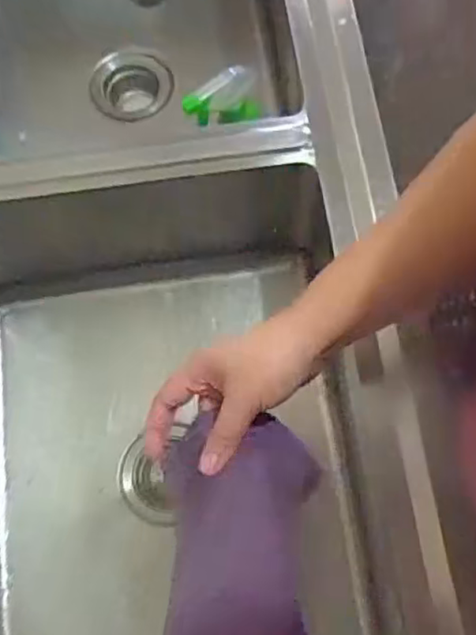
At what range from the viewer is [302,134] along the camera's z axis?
1.976ft

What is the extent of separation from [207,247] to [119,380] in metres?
0.223

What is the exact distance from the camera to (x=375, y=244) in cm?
39.5

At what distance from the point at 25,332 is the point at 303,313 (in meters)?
0.497

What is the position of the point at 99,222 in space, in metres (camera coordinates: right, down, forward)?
(-0.147, -0.102, 0.686)

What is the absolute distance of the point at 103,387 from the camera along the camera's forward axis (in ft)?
2.757

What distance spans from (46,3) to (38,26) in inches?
1.63

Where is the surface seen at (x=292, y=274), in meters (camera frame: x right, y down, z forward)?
(0.075, -0.057, 0.828)

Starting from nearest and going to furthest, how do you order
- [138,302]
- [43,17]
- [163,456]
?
[163,456] → [138,302] → [43,17]

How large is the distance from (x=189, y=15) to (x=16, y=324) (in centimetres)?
59.5

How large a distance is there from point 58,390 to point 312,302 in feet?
1.668

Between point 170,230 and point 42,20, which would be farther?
point 42,20

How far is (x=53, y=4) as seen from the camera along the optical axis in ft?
3.311

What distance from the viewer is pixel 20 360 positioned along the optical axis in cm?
80.1

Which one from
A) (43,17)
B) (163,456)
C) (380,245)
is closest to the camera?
(380,245)

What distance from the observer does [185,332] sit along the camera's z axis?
0.857 meters

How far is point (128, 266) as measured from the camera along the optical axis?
2.573 feet

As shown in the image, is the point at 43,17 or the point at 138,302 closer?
the point at 138,302

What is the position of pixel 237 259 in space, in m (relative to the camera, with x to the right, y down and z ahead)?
(0.002, -0.073, 0.792)

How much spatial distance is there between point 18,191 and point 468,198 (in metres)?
0.418

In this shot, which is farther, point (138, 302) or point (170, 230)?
point (138, 302)

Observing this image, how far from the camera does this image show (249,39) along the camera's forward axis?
1.112m

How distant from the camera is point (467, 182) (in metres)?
0.370
